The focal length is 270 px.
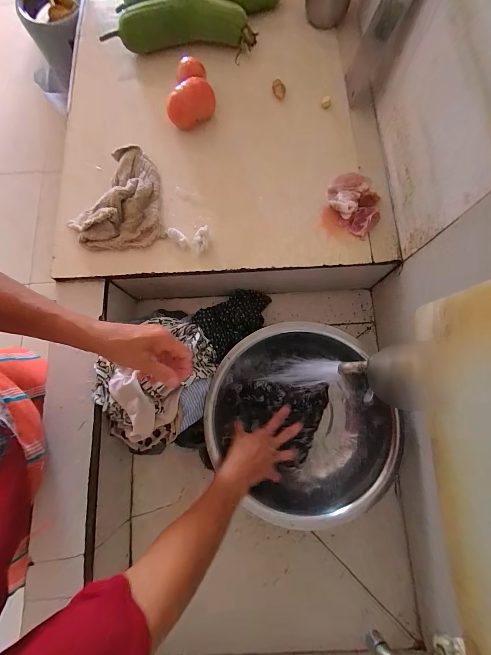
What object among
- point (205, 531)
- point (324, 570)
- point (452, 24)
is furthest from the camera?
point (324, 570)

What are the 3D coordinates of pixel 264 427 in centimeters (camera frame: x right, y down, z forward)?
(3.6, 19.0, 51.2)

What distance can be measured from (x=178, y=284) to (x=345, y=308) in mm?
367

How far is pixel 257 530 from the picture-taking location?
1.766 ft

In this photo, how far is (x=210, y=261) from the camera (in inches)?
19.22

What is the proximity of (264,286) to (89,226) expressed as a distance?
35.1 centimetres

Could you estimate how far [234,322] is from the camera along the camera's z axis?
1.769 feet

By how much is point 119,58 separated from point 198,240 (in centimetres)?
52.2

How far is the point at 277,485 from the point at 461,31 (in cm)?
80.8

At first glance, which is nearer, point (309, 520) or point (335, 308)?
point (309, 520)

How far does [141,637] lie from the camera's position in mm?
224

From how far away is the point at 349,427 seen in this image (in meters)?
0.543

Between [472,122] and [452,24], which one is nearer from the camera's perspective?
[452,24]

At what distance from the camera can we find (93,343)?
1.077ft

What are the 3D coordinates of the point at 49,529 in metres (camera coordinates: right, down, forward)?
(-0.315, 0.325, 0.431)

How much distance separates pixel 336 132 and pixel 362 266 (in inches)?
13.85

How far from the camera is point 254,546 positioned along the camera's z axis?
53.1 centimetres

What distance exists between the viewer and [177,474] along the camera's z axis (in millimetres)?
547

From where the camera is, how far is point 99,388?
0.448m

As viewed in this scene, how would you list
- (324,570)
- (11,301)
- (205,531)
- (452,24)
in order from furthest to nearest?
(324,570), (452,24), (205,531), (11,301)

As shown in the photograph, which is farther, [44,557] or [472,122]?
[472,122]

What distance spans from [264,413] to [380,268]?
0.356 metres

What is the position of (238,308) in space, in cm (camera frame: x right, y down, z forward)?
(-1.5, -3.9, 54.6)
